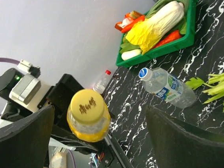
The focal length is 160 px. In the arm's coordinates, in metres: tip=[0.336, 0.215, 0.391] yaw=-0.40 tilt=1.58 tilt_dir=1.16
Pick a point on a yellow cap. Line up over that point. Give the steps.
Yellow cap: at (87, 106)
Where the gripper would land: (100, 109)
Offset right in the picture ≈ 0.007 m (as if seen from straight overhead; perspective puts the point's pixel left of the landing spot)
Offset up in the picture ≈ -0.009 m
Picture right, in the arm's axes = (cos(yaw), sin(yaw)) = (cos(-0.40), sin(-0.40)) = (0.921, -0.389)
Picture up, in the arm's axes = (-sin(yaw), cos(yaw)) = (0.389, 0.921)
Move = offset right · picture right + offset up · picture up = 0.007 · (0.921, -0.389) + (-0.009) · (0.389, 0.921) = (0.003, -0.011) m
Goal = tip + move = (0.336, 0.215) + (0.003, -0.011) = (0.339, 0.204) m
Length of the move = √(0.003² + (-0.011)²) = 0.011 m
Already lined up (within 0.02 m)? 0.011 < 0.02, so yes
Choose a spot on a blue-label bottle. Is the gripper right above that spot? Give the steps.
Blue-label bottle: at (167, 87)
Where the gripper would land: (100, 109)
Offset right in the picture ≈ -0.028 m (as if seen from straight overhead; perspective puts the point's pixel right of the landing spot)
Offset up in the picture ≈ 0.172 m
Picture right, in the arm's axes = (cos(yaw), sin(yaw)) = (cos(-0.40), sin(-0.40)) = (0.921, -0.389)
Picture up, in the arm's axes = (-sin(yaw), cos(yaw)) = (0.389, 0.921)
Move = offset right · picture right + offset up · picture up = -0.028 · (0.921, -0.389) + 0.172 · (0.389, 0.921) = (0.041, 0.169) m
Goal = tip + move = (0.336, 0.215) + (0.041, 0.169) = (0.377, 0.384) m
Length of the move = √(0.041² + 0.169²) = 0.174 m
Lined up (within 0.02 m)? 0.174 ≥ 0.02, so no
